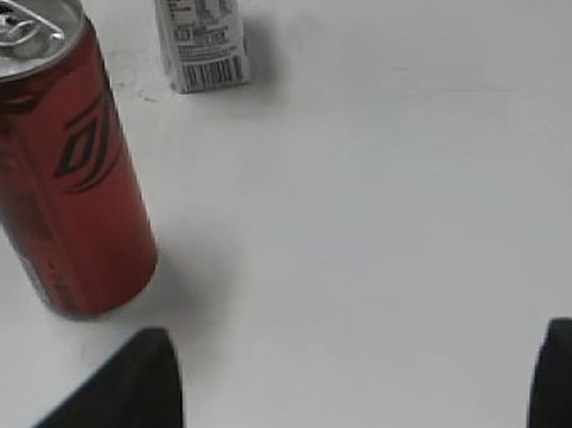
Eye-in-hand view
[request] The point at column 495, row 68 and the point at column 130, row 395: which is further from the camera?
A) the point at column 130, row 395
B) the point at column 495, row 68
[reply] B)
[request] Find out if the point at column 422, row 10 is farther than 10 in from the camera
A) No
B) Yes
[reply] B)
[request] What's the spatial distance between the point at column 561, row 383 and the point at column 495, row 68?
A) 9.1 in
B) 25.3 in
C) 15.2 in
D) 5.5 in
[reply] C)
